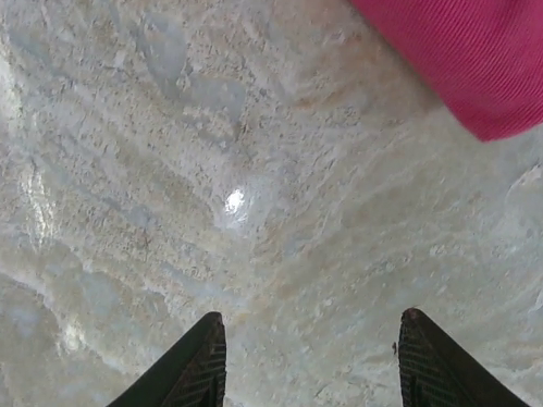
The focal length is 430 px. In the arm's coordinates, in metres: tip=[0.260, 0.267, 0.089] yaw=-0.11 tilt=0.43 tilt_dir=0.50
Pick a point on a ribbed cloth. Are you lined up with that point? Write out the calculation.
Ribbed cloth: at (514, 48)
Where the gripper would land: (236, 224)
Offset right in the picture ≈ 0.081 m
Offset up in the picture ≈ 0.065 m
Picture right, in the arm's axes = (cos(yaw), sin(yaw)) = (cos(-0.11), sin(-0.11)) = (0.994, -0.110)
Picture up, in the arm's axes = (-sin(yaw), cos(yaw)) = (0.110, 0.994)
Move = offset right * picture right + offset up * picture up = 0.081 * (0.994, -0.110) + 0.065 * (0.110, 0.994) = (0.088, 0.056) m
Goal = tip + move = (0.260, 0.267) + (0.088, 0.056) = (0.348, 0.323) m
Length of the move = sqrt(0.088^2 + 0.056^2) = 0.104 m
Lined up (within 0.02 m)? 0.104 >= 0.02, so no
